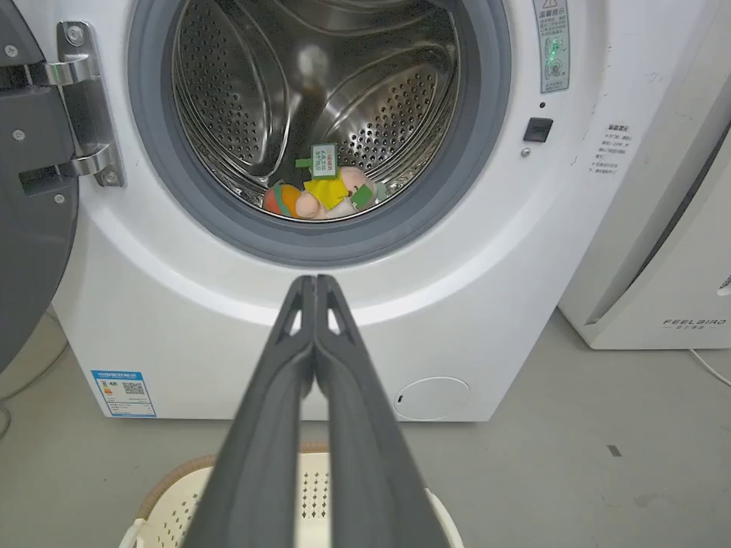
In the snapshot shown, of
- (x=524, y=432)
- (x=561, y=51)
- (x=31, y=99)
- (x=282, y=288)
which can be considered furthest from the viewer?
(x=524, y=432)

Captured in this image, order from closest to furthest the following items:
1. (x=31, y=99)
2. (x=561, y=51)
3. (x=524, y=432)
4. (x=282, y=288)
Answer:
(x=31, y=99)
(x=561, y=51)
(x=282, y=288)
(x=524, y=432)

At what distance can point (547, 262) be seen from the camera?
17.46 inches

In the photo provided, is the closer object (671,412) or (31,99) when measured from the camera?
(31,99)

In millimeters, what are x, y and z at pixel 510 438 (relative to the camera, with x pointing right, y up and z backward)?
(238, -272, -650)

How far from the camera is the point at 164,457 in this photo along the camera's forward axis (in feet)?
1.73

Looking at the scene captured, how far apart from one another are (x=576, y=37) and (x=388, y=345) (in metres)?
0.37

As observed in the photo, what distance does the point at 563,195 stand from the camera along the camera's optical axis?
394 millimetres

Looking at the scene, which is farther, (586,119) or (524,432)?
(524,432)

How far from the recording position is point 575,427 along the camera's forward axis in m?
0.69

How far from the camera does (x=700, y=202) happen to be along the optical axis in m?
0.62

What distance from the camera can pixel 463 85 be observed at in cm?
36.4

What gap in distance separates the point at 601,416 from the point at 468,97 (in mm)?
644

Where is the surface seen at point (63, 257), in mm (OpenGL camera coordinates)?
(-270, 14, -304)

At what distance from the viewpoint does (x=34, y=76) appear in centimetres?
24.5

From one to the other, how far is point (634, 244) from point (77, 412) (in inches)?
39.90

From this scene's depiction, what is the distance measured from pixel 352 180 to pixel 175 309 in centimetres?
29.2

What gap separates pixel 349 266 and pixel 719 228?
25.09 inches

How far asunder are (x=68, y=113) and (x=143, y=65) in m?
0.08

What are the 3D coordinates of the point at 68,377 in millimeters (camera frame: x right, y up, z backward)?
(-525, -186, -605)

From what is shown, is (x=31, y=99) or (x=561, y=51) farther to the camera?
(x=561, y=51)

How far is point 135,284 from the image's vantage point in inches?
15.48

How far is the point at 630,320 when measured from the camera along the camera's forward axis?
0.79 m
